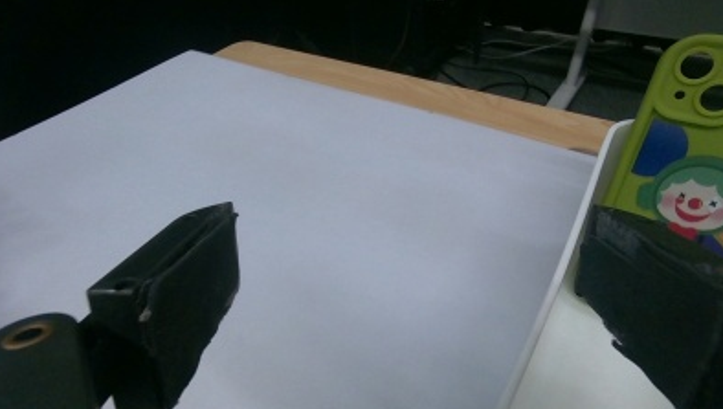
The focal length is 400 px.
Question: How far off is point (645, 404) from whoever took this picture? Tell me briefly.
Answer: 195 mm from the camera.

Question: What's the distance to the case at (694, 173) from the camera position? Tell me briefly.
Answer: Maybe 198 mm.

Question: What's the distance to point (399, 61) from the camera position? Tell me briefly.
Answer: Maybe 1620 mm.

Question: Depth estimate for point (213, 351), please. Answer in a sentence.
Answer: The camera is 243 mm from point (213, 351).

